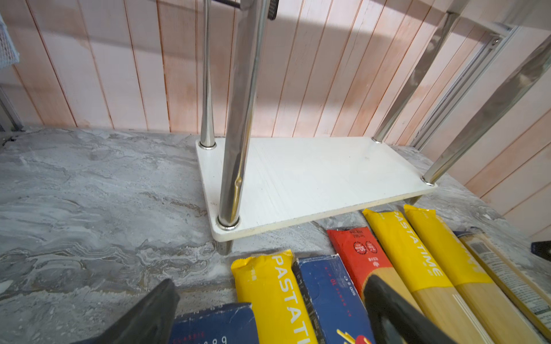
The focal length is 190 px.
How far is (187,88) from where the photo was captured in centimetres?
44.6

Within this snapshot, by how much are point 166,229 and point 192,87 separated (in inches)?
12.38

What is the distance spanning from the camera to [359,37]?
1.595 ft

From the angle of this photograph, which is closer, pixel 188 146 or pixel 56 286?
pixel 56 286

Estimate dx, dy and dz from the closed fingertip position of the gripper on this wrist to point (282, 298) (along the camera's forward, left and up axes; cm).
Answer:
(13.0, -1.5, -8.1)

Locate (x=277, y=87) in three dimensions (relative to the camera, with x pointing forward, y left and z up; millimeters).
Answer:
(506, -21, 222)

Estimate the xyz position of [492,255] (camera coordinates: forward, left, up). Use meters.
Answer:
(0.385, -0.446, -0.144)

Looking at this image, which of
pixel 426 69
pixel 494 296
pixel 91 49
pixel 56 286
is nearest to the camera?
pixel 56 286

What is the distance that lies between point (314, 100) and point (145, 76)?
0.42m

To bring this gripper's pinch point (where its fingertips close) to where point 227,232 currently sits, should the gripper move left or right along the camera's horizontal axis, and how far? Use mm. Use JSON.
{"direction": "left", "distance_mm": 50}

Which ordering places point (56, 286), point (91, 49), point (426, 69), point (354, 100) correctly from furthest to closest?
point (354, 100) → point (426, 69) → point (91, 49) → point (56, 286)

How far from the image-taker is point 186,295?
23.3 cm

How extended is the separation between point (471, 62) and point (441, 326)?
773 millimetres

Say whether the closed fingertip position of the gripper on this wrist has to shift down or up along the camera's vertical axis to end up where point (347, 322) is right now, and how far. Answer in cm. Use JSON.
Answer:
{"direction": "down", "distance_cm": 10.1}

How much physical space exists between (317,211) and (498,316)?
1.011 ft

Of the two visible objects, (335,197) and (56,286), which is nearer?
(56,286)

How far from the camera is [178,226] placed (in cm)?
29.4

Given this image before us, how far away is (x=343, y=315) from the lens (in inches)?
8.67

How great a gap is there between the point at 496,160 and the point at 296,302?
0.79 metres

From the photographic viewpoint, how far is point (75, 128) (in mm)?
410

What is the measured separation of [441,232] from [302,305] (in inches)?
13.79

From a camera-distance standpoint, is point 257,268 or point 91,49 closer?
point 257,268

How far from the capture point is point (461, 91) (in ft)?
2.15

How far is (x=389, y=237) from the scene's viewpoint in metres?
0.35

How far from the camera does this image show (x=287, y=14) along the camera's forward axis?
41.5 centimetres

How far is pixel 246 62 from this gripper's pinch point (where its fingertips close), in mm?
131

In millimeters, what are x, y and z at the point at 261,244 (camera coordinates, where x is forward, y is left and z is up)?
(305, 13, -99)
